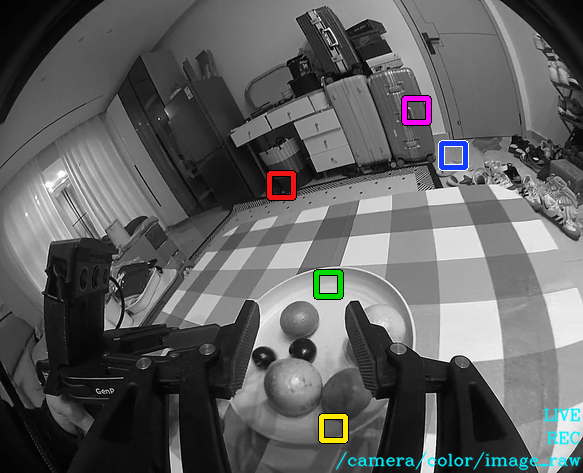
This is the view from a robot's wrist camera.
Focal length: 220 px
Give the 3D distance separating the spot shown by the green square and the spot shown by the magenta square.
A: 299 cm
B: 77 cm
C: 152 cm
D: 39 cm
C
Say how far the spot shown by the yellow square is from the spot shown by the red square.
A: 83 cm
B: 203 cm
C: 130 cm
B
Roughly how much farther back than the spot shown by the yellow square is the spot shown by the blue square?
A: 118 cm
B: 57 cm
A
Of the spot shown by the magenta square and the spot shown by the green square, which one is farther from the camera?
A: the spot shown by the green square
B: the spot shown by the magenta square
B
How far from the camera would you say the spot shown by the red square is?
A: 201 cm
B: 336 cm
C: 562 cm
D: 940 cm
A
